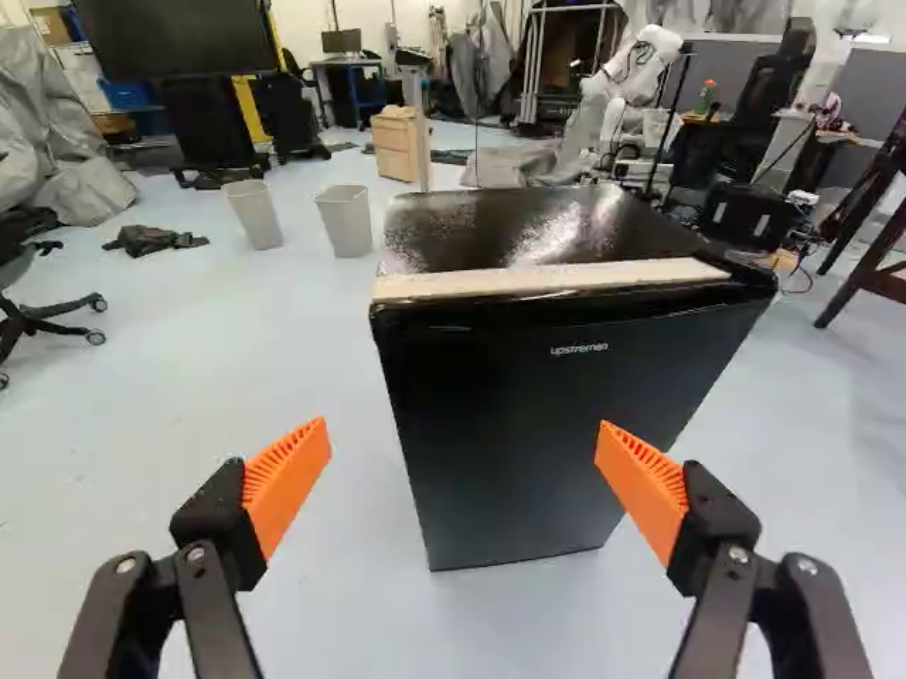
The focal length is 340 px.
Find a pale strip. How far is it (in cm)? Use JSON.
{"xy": [684, 269], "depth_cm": 42.7}
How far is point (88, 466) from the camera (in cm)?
110.9
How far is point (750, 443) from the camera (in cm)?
117.7
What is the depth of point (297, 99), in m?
4.02
